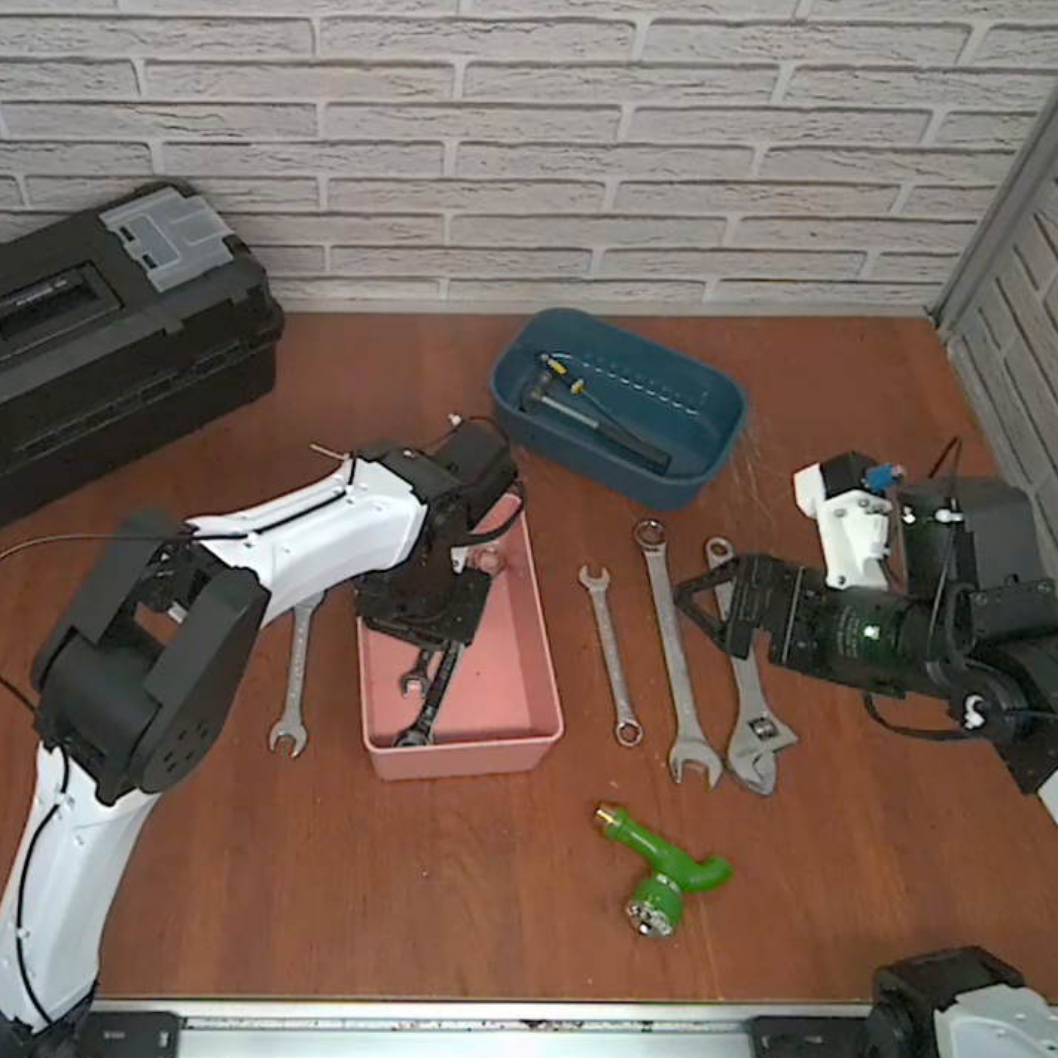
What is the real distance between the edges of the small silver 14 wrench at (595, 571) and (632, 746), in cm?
16.2
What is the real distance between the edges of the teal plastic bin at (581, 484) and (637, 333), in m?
0.19
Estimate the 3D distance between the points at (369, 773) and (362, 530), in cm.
31.2
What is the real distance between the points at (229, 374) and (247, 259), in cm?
11.2
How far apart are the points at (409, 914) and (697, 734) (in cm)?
28.3
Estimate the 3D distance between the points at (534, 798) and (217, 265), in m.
0.55
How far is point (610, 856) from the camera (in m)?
0.85
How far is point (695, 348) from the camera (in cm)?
120.6
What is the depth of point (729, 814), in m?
0.88
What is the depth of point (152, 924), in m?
0.82
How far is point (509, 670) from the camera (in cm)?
94.9
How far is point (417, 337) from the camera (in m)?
1.21
